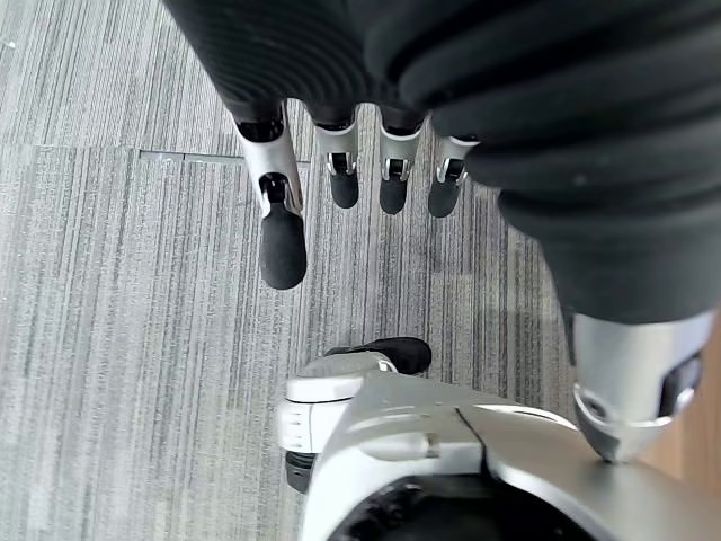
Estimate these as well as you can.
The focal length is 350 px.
The distance between the camera and the point at (332, 224) comes out to 0.574 metres.
From the camera's viewpoint, the farther of the point at (132, 358) and the point at (534, 471) is the point at (132, 358).
The depth at the point at (187, 244) is 0.567 metres.
The point at (186, 179) is at a depth of 0.580 metres.
